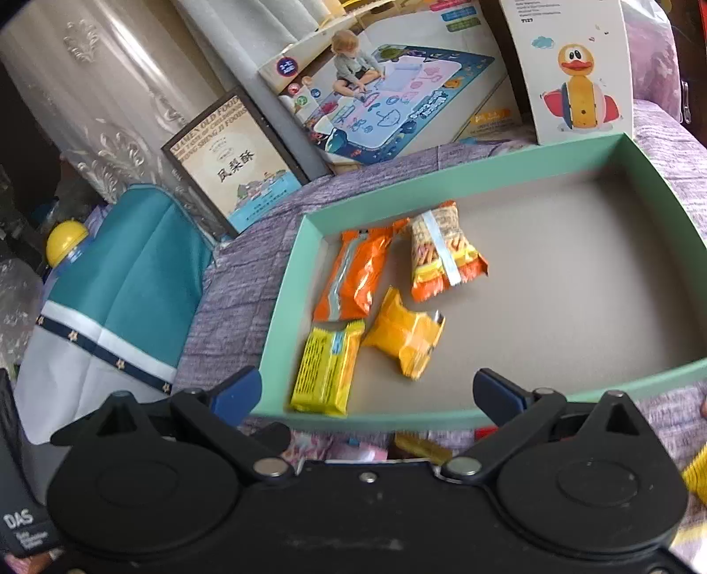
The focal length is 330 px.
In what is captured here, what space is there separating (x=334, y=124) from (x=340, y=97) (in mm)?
46

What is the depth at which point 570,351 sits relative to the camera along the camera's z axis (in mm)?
213

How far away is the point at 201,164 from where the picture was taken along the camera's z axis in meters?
0.472

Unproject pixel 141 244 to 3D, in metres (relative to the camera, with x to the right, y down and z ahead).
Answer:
(-0.382, -0.078, 0.460)

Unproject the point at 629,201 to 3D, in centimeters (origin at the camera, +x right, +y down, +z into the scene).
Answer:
(26.6, -9.0, 24.3)

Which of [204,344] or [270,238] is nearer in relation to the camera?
[204,344]

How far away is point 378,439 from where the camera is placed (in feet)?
0.800

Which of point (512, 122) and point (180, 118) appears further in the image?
point (180, 118)

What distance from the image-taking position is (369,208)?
364 millimetres

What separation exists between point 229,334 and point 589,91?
21.94 inches

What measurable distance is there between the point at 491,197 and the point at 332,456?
297 millimetres

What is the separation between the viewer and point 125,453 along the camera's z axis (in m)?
0.049

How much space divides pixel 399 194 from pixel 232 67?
33.0 centimetres

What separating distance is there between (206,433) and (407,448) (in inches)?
7.73

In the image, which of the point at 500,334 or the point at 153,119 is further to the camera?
the point at 153,119

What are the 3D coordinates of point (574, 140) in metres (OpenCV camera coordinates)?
(0.206, -0.149, 0.251)

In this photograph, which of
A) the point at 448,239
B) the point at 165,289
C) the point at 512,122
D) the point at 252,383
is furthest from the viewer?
the point at 165,289

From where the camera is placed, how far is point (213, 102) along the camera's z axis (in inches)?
18.56

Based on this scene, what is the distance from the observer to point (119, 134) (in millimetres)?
416

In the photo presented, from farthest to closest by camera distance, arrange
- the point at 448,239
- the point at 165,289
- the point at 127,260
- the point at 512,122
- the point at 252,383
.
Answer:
the point at 165,289, the point at 127,260, the point at 512,122, the point at 448,239, the point at 252,383

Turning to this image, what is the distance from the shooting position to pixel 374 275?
33.6 cm

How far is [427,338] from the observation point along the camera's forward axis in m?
0.268

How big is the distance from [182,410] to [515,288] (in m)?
0.264
